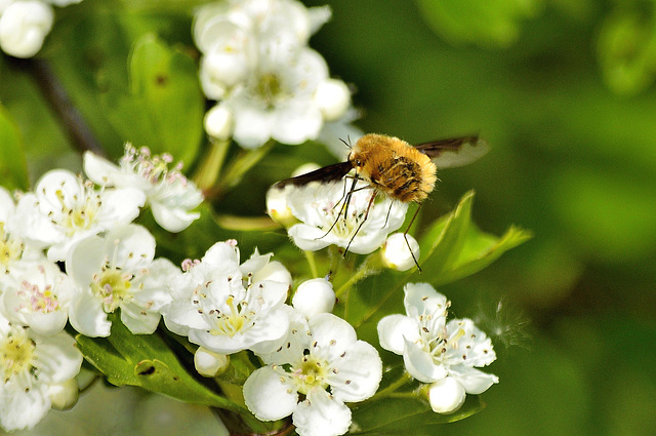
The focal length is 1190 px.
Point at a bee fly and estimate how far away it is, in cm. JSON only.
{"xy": [395, 168], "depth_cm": 13.4}
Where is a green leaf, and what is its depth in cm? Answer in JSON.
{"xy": [437, 267], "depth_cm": 12.7}
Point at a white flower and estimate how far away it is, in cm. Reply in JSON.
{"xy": [231, 302], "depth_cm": 12.2}
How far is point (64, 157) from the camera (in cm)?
17.8
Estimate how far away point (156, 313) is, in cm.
12.2
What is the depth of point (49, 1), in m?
0.148
